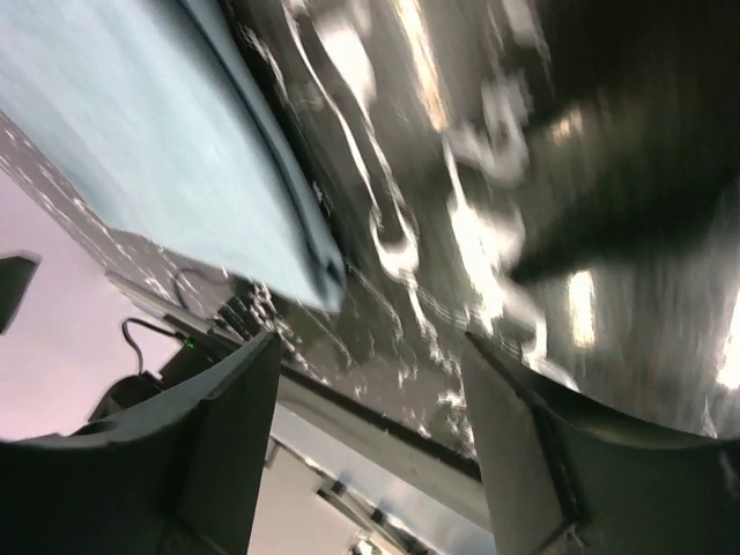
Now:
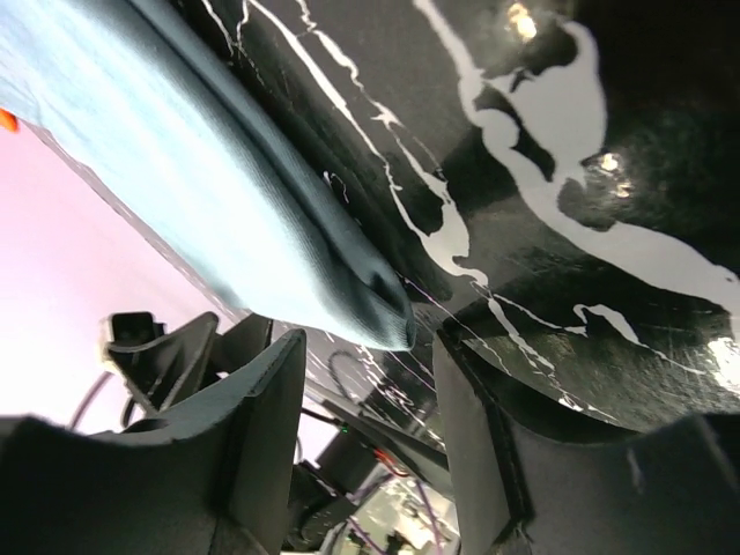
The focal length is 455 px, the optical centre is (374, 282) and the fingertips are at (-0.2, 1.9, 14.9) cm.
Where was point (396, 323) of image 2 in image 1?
[336, 293]
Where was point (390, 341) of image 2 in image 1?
[329, 305]
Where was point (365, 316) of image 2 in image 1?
[315, 286]
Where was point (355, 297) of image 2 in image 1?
[315, 275]
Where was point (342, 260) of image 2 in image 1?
[313, 250]
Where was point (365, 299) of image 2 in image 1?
[321, 277]
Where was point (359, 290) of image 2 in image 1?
[318, 271]
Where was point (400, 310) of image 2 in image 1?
[340, 285]
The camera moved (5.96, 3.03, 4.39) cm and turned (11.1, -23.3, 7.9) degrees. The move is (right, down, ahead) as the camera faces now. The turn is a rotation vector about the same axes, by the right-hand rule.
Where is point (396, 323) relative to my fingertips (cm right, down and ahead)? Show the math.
Match in image 1: (336, 293)
Lens distortion: small
With the camera's turn undone = (336, 293) rotated by (-11.1, 23.3, -7.9) degrees = (537, 379)
Shift in x = 537 - 396 = 141 px
Pixels from centre = 537 - 374 = 163 px
Depth = (focal length · move right - pixels from centre · move ahead) / shift = (455 · 5.96 - 163 · 4.39) / 141 = (2711.8 - 715.57) / 141 = 1996.23 / 141 = 14.2 cm
Right of the camera = (x - centre x) · depth / focal length = (396 - 374) · 14.2 / 455 = 0.7 cm
Down from the camera = (y - centre y) · depth / focal length = (323 - 282) · 14.2 / 455 = 1.3 cm
Offset = (right, down, depth) - fingertips = (0.7, 1.3, 14.2) - (-0.2, 1.9, 14.9) = (0.9, -0.6, -0.7) cm
Between the fingers? maybe
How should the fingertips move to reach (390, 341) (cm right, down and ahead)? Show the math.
Match in image 1: (329, 305)
Lens distortion: small
With the camera's turn undone = (329, 305) rotated by (-11.1, 23.3, -7.9) degrees = (531, 393)
Shift in x = 531 - 390 = 141 px
Pixels from centre = 531 - 374 = 157 px
Depth = (focal length · move right - pixels from centre · move ahead) / shift = (455 · 5.96 - 157 · 4.39) / 141 = (2711.8 - 689.23) / 141 = 2022.57 / 141 = 14.3 cm
Right of the camera = (x - centre x) · depth / focal length = (390 - 374) · 14.3 / 455 = 0.5 cm
Down from the camera = (y - centre y) · depth / focal length = (341 - 282) · 14.3 / 455 = 1.9 cm
Offset = (right, down, depth) - fingertips = (0.5, 1.9, 14.3) - (-0.2, 1.9, 14.9) = (0.7, 0.0, -0.6) cm
Between the fingers? yes
